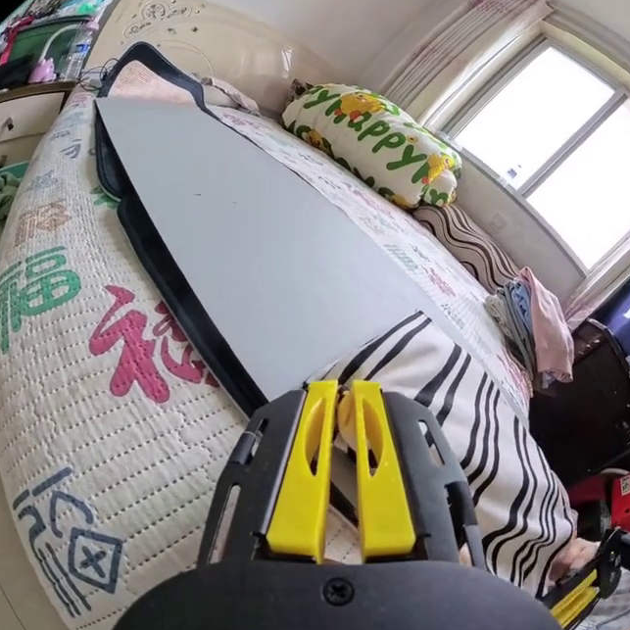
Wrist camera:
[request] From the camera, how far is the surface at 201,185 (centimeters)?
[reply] 36.8 cm
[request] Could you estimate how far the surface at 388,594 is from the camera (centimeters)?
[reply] 3.3 cm
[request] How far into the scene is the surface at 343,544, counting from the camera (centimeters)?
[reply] 12.5 cm
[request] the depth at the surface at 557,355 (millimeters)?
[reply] 702 mm
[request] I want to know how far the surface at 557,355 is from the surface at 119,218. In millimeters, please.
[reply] 1148 mm
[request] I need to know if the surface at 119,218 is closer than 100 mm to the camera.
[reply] nope
